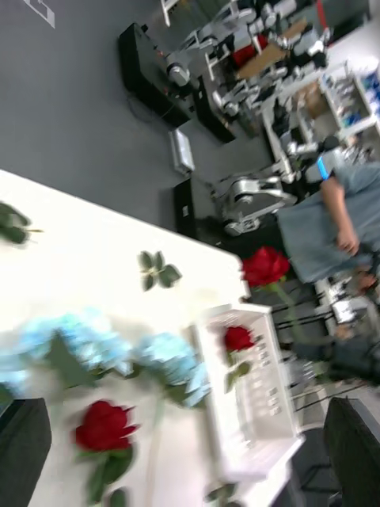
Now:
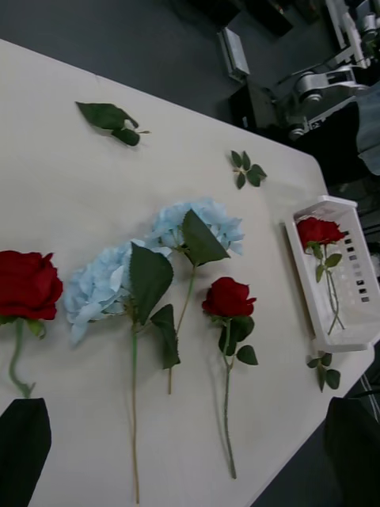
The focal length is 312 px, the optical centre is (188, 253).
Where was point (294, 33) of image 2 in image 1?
[238, 142]
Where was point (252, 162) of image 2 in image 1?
[167, 263]
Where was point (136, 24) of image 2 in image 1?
[91, 114]
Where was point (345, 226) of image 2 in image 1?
[258, 331]
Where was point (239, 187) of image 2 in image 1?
[146, 288]
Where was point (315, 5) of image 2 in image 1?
[255, 125]
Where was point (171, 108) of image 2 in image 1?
[80, 205]
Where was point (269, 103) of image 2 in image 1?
[209, 197]
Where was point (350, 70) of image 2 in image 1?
[278, 181]
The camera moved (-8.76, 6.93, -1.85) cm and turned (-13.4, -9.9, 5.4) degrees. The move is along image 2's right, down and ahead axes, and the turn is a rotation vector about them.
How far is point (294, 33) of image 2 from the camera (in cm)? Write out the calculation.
Match in image 1: (238, 142)
Lens distortion: too large to triangulate
Estimated depth ≈ 394.1 cm
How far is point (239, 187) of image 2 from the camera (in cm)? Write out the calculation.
Match in image 1: (146, 288)
Lens distortion: small
Corrected for the turn = (146, 288) rotated by (13.4, 9.9, -5.4) degrees = (200, 216)
Shift in x = 200 - 239 = -39 px
Pixels from centre = 200 - 188 = 12 px
Depth = (focal length · move right - pixels from centre · move ahead) / shift = (312 · (-8.76) - 12 · (-1.85)) / (-39) = (-2733.12 - (-22.2)) / (-39) = -2710.92 / (-39) = 69.5 cm
